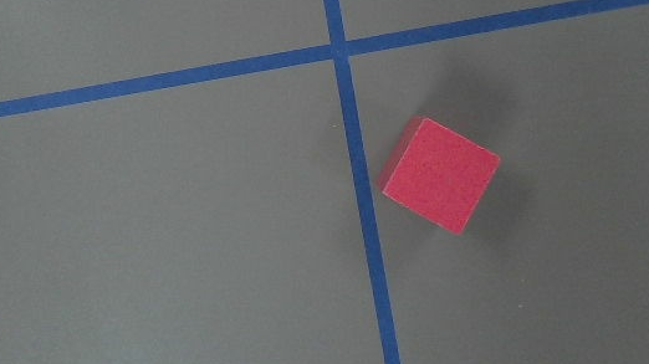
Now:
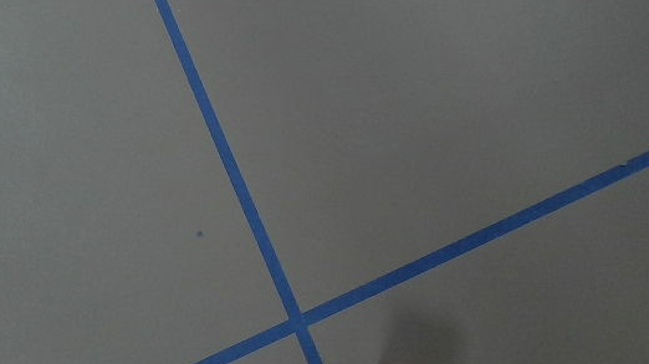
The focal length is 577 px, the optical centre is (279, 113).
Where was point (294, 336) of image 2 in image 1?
[331, 62]
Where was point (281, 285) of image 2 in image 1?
[331, 5]
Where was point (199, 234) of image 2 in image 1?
out of view
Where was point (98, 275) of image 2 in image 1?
out of view
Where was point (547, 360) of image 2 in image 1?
[595, 151]
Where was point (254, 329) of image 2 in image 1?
[288, 45]
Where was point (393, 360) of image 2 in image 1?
[432, 112]
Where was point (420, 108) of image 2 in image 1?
out of view
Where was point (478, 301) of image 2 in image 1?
[544, 74]
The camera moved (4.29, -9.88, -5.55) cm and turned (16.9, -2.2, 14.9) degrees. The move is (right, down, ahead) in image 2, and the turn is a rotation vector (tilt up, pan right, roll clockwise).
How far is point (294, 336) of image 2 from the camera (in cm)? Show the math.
In image 1: (331, 62)
Lens distortion: small
Corrected for the turn = (331, 62) rotated by (-16.9, 2.2, -14.9) degrees = (361, 217)
Disparity in y = 217 - 336 = -119 px
Pixels from centre = 217 - 113 = 104 px
Depth = (focal length * move down - pixels from centre * move ahead) / disparity = (577 * (-9.88) - 104 * (-5.55)) / (-119) = (-5700.76 - (-577.2)) / (-119) = -5123.56 / (-119) = 43.1 cm
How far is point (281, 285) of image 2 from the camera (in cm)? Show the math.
In image 1: (331, 5)
Lens distortion: small
Corrected for the turn = (331, 5) rotated by (-16.9, 2.2, -14.9) degrees = (345, 162)
Disparity in y = 162 - 285 = -123 px
Pixels from centre = 162 - 113 = 49 px
Depth = (focal length * move down - pixels from centre * move ahead) / disparity = (577 * (-9.88) - 49 * (-5.55)) / (-123) = (-5700.76 - (-271.95)) / (-123) = -5428.81 / (-123) = 44.1 cm
